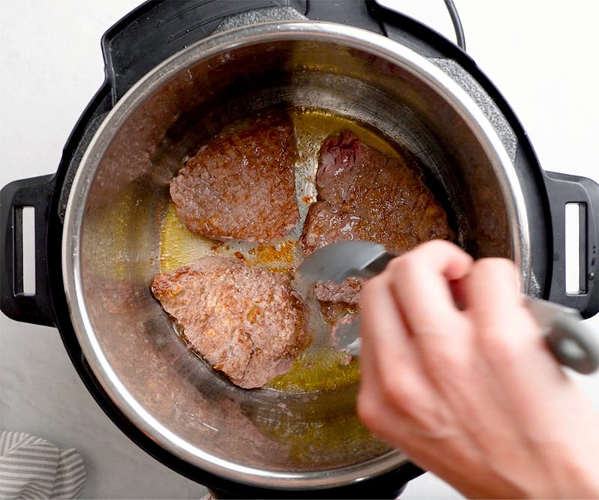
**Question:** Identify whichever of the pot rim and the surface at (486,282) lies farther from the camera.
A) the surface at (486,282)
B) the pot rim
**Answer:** B)

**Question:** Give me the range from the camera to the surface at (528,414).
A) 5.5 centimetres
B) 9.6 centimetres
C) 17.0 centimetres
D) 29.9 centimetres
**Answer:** D)

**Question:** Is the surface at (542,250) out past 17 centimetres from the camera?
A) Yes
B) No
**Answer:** A)

